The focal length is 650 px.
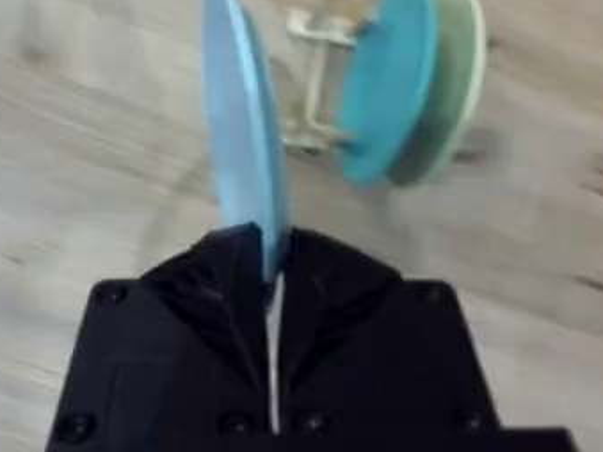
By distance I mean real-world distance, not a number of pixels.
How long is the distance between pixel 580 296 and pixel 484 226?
0.270 feet

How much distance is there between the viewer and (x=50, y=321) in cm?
41.2

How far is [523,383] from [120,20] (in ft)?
1.173

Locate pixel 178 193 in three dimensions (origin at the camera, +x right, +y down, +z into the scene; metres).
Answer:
(-0.079, -0.021, 0.413)

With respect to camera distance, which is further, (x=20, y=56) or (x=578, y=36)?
(x=578, y=36)

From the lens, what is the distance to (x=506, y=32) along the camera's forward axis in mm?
426

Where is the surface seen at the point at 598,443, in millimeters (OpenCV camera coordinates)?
(202, 149, 465)

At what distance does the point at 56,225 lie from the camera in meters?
0.406

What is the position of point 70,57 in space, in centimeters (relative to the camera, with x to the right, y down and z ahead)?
(-14.5, -10.6, 39.7)

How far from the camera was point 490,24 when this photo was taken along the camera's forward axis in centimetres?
42.4

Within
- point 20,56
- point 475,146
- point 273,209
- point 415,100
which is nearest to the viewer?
point 273,209

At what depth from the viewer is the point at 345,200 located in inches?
16.77

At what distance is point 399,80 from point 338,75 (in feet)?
0.296

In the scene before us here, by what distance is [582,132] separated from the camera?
0.439 m

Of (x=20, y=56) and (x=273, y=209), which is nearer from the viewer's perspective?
(x=273, y=209)

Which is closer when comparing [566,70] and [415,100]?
[415,100]

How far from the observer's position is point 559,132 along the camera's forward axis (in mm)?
438

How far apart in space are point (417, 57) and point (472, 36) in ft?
0.091

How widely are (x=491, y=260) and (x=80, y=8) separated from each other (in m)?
0.312

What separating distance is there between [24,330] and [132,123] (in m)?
0.149

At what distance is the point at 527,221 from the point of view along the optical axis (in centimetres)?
44.2

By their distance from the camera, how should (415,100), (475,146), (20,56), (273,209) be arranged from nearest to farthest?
(273,209), (415,100), (20,56), (475,146)

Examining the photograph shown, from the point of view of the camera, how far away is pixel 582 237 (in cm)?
44.7
